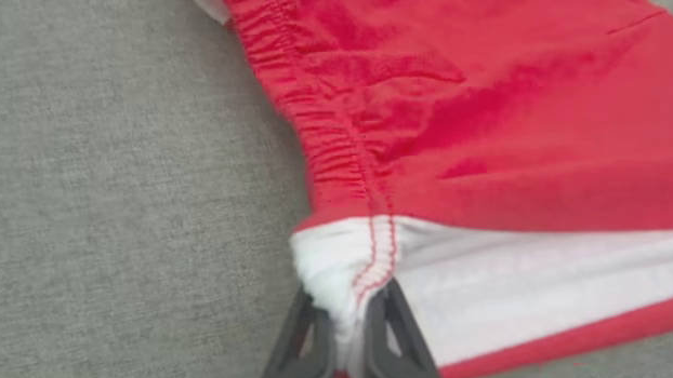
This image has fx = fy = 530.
Which is closest to the camera between the spot at pixel (249, 213) and the spot at pixel (597, 36)?

The spot at pixel (249, 213) is nearer.

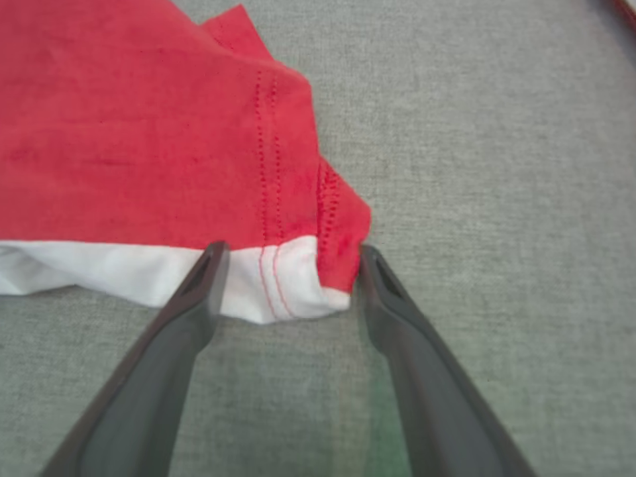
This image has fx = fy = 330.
Which is closest to the camera between the spot at pixel (622, 201) and the spot at pixel (542, 69)?

The spot at pixel (622, 201) is nearer.

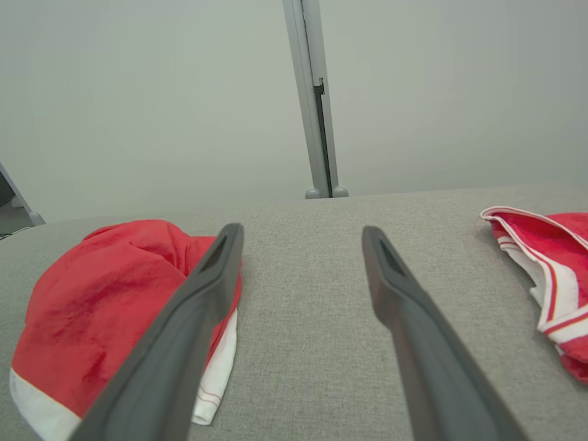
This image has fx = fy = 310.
Which is closest to the camera between the spot at pixel (94, 315) and the spot at pixel (451, 293)?

The spot at pixel (94, 315) is nearer.

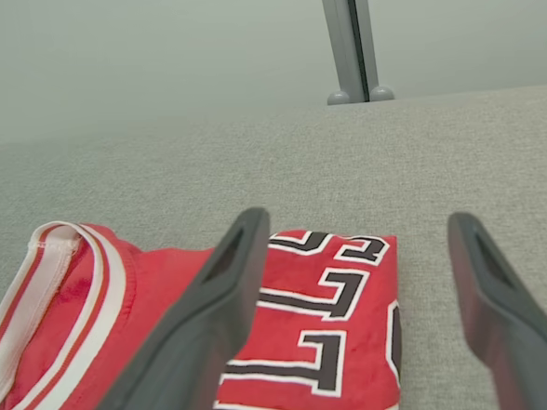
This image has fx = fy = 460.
Which is closest to the camera between the spot at pixel (323, 358) and the spot at pixel (299, 61)?

The spot at pixel (323, 358) is nearer.

